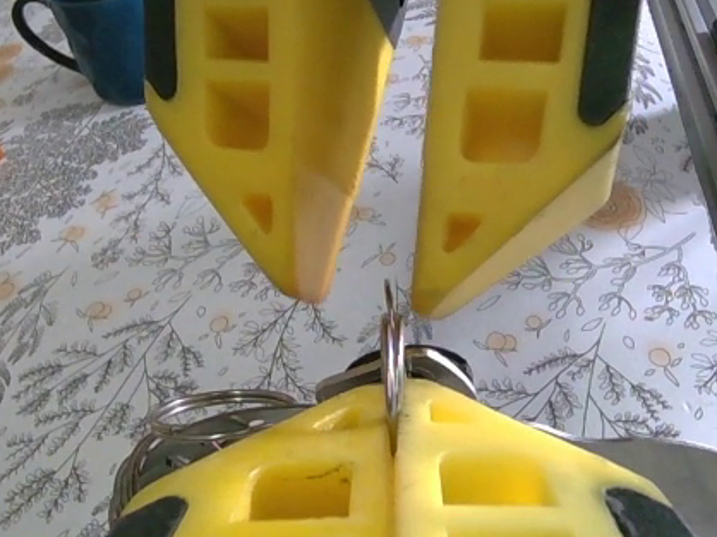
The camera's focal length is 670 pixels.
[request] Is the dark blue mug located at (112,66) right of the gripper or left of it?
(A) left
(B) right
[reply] (A)
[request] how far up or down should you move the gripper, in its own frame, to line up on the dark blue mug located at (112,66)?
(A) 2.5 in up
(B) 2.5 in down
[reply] (B)
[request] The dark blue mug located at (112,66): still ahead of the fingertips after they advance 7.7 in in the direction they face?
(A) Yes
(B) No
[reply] (A)
